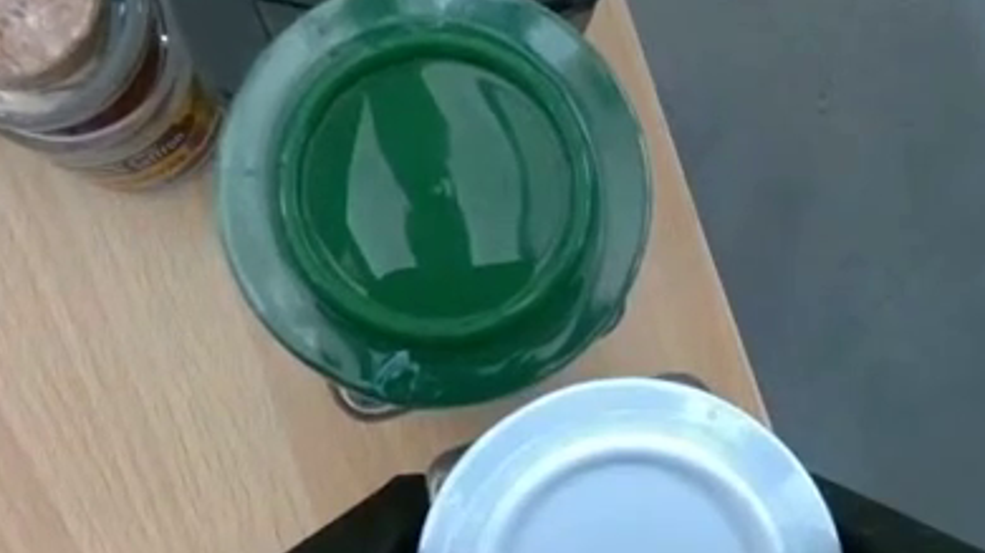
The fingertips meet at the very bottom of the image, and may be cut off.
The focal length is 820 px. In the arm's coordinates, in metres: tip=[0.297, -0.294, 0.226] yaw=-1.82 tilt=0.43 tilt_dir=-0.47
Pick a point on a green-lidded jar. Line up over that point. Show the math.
Green-lidded jar: pixel (440, 185)
Spot straight below the gripper: (612, 518)
Error right in the image ≈ -0.023 m
Error up in the image ≈ 0.037 m
Image right, in the arm's axes = (cos(yaw), sin(yaw)) = (cos(-1.82), sin(-1.82)) = (-0.247, -0.969)
Image up, in the arm's axes = (-sin(yaw), cos(yaw)) = (0.969, -0.247)
Move = error right × image right + error up × image up = -0.023 × (-0.247, -0.969) + 0.037 × (0.969, -0.247) = (0.042, 0.013) m
Target = tip + move = (0.297, -0.294) + (0.042, 0.013) = (0.339, -0.281) m
Distance to move = √(0.042² + 0.013²) = 0.044 m
Lined up before the move (within 0.02 m)? 0.044 ≥ 0.02, so no
